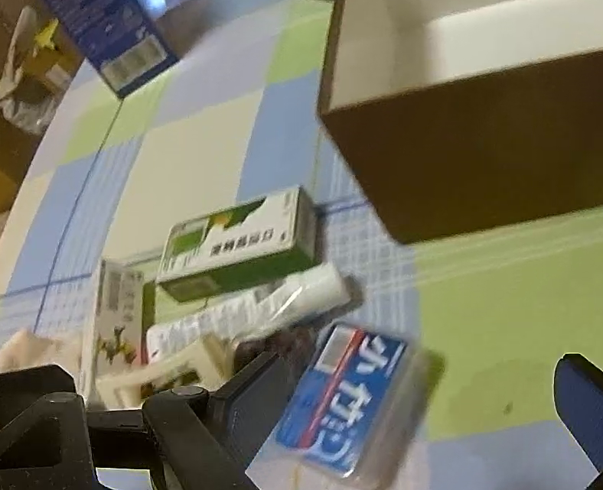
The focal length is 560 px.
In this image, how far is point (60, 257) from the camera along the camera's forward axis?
0.531 meters

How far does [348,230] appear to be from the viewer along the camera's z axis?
0.384 m

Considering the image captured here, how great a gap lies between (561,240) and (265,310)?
17.9 cm

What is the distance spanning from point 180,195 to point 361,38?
0.694ft

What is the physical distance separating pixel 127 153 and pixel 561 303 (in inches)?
17.95

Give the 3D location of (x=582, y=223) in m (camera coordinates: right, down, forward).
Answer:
(0.161, -0.012, 0.303)

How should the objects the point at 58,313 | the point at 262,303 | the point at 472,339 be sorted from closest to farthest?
1. the point at 472,339
2. the point at 262,303
3. the point at 58,313

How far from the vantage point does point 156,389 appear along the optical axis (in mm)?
330

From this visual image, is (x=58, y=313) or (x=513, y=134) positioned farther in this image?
(x=58, y=313)

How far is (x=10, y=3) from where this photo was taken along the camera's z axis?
5.289 ft

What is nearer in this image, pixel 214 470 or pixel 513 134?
pixel 214 470

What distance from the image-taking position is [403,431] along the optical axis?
0.935 feet

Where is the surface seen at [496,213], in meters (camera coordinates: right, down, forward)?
(0.112, -0.018, 0.318)

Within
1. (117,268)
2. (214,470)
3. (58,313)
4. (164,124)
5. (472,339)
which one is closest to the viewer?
(214,470)

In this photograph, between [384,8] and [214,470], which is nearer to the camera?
[214,470]

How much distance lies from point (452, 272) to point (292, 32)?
35.5 centimetres

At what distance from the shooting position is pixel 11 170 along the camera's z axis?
1.216 meters

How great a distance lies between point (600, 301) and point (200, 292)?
26.4 cm

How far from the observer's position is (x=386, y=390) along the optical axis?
0.270 meters

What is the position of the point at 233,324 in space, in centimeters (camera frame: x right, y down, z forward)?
(-4.3, 4.9, 35.3)

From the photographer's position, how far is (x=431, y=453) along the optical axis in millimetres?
270

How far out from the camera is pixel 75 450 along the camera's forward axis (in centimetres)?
7.6

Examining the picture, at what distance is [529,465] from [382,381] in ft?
0.273
